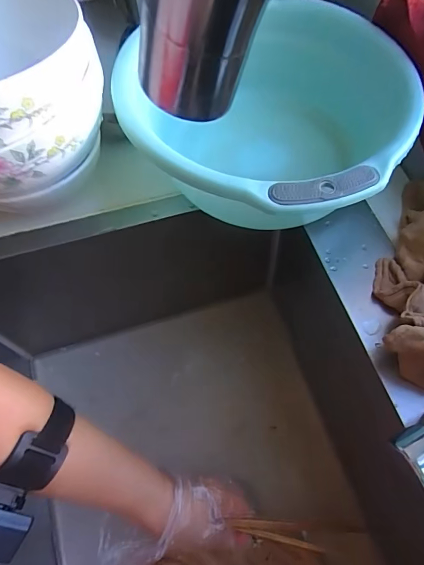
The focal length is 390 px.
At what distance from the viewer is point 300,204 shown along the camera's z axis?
279mm

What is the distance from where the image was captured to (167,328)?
56.1cm

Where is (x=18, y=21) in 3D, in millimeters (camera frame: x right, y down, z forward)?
(-150, -206, 351)

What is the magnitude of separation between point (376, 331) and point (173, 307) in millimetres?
292

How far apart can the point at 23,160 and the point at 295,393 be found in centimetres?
39.7

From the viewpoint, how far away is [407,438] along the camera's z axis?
22.0 centimetres

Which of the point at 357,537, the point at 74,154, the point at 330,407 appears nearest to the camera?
the point at 74,154

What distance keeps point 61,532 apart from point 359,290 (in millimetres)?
456

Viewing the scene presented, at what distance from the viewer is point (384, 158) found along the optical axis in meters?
0.29

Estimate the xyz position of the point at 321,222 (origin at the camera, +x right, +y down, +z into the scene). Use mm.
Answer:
(111, -58, 378)

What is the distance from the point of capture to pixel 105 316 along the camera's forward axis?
52.0 centimetres

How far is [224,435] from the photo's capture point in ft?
1.60

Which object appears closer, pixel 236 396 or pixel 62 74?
pixel 62 74

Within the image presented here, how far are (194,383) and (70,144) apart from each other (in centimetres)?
33.4

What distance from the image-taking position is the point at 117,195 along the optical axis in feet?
1.34

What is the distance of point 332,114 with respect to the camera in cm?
42.1

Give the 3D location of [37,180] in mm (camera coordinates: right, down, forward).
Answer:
(-129, -75, 322)

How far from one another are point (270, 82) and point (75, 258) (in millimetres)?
289

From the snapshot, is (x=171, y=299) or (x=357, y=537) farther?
(x=171, y=299)

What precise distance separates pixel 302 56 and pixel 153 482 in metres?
0.44

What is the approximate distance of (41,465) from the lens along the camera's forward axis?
0.28m

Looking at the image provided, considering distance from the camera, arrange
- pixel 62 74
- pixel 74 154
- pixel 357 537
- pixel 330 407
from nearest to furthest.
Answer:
pixel 62 74, pixel 74 154, pixel 357 537, pixel 330 407

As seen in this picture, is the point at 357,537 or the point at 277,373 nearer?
the point at 357,537
